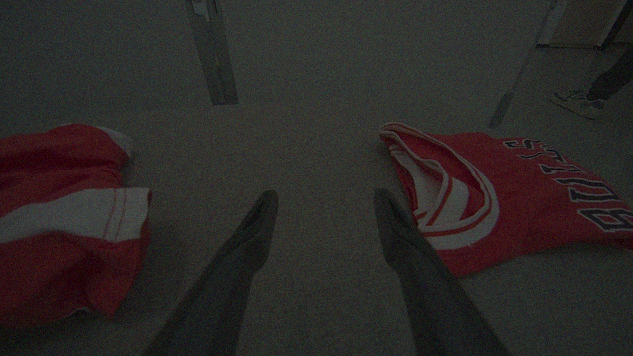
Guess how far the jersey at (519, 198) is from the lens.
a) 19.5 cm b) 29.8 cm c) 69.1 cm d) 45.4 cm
a
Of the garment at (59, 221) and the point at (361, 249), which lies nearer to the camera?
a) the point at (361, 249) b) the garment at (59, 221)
b
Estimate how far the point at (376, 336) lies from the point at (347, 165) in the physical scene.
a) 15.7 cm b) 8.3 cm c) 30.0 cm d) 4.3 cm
a
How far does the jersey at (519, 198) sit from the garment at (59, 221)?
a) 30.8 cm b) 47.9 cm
a
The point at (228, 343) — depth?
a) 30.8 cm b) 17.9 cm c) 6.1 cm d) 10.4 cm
c
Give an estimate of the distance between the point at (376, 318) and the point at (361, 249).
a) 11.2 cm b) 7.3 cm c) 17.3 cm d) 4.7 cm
d
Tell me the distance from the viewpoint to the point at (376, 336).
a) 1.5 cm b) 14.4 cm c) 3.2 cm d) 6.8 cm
b
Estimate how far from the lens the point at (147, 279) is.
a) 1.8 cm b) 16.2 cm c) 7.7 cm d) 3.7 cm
b
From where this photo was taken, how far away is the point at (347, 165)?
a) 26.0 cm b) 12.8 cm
a
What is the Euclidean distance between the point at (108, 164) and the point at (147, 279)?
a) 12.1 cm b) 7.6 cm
a
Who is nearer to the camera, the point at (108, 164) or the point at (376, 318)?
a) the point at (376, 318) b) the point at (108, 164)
a
